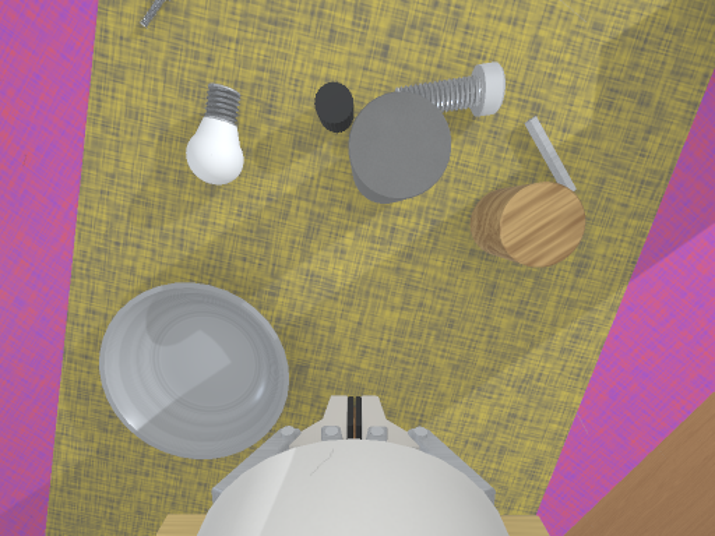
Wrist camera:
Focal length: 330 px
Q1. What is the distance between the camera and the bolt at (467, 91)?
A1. 16.9 centimetres

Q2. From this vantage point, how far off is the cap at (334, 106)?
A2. 16.9 centimetres

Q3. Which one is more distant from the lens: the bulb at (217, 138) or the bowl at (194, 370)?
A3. the bowl

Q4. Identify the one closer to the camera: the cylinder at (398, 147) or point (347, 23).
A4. the cylinder at (398, 147)

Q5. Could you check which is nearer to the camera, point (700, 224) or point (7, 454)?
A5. point (700, 224)

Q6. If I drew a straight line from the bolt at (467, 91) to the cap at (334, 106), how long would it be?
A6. 6.9 centimetres

